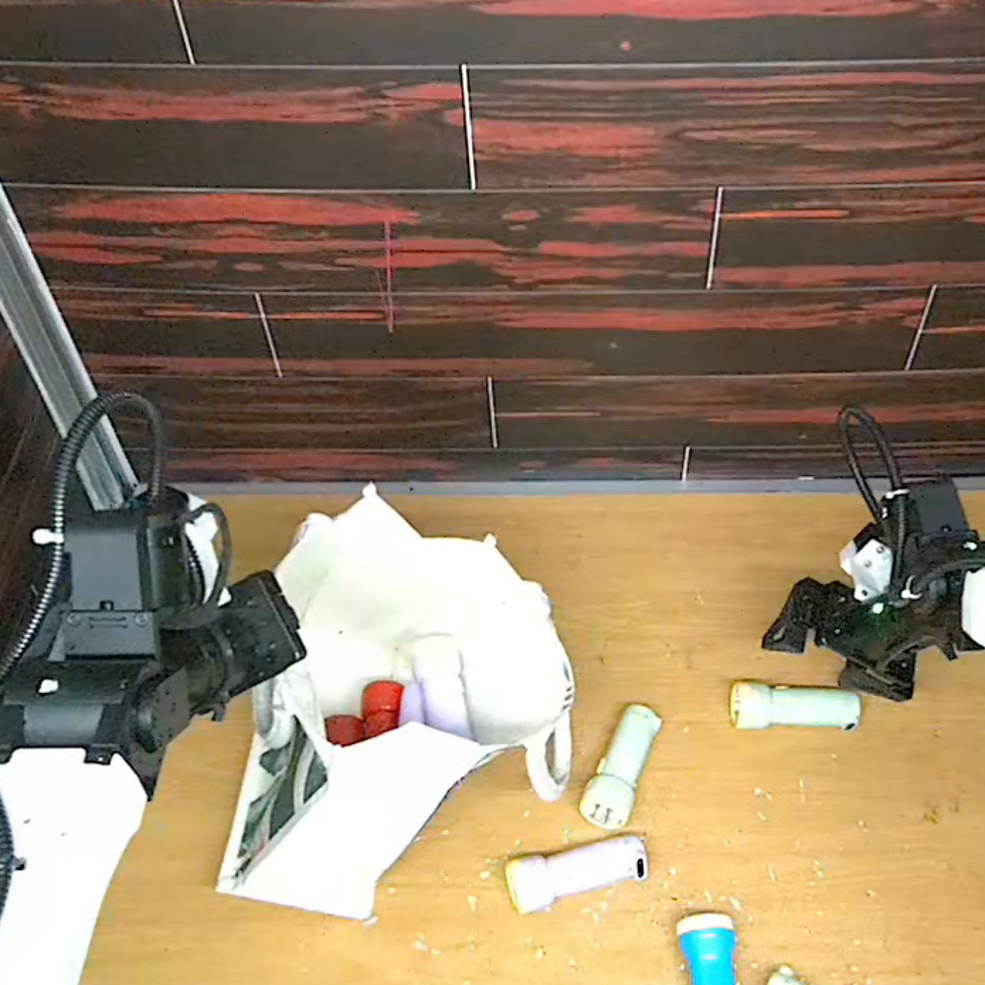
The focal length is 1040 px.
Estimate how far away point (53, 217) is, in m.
0.979
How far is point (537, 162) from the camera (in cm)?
92.4
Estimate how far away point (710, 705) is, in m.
1.033
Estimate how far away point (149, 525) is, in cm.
57.7
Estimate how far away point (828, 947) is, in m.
0.884
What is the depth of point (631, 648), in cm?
107.5
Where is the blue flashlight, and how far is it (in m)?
(710, 957), 0.846 m
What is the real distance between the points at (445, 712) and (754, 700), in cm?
29.6
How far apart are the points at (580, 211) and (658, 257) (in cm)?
8.9
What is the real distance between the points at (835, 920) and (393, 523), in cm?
51.1
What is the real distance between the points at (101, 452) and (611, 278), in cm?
61.6
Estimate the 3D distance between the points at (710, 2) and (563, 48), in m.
0.122
